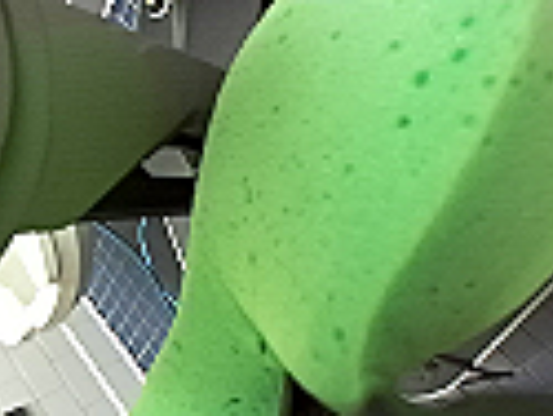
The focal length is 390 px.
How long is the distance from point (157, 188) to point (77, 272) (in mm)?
477

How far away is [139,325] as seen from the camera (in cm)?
103.1

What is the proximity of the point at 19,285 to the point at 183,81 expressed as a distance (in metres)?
0.658

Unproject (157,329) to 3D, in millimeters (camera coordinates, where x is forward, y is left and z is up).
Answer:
(999, 314, -321)

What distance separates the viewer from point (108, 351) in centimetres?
105.0

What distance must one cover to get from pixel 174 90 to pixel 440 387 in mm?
391

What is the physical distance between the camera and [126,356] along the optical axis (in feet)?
3.487

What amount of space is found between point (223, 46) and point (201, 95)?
37.7 cm

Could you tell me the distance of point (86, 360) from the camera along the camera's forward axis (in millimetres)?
1006

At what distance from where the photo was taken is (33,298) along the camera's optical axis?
0.632 metres

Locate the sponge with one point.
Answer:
[395,201]

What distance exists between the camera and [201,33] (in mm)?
536

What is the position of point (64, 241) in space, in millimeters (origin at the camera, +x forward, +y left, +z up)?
(556, 314, -49)

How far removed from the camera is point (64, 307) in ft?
1.936

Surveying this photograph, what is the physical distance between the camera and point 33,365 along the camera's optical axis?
3.073 ft
